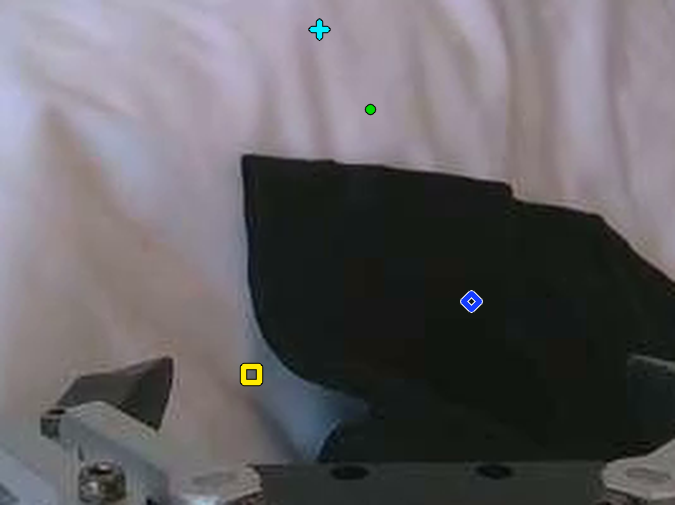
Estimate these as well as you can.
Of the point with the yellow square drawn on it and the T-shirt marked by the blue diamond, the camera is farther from the T-shirt marked by the blue diamond.
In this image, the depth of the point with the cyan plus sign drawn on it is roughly 32.0 centimetres.
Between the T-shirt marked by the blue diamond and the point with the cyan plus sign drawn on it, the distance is 10.0 centimetres.
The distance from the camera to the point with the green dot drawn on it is 31.6 centimetres.
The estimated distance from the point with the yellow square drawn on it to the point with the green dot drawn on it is 10.1 centimetres.
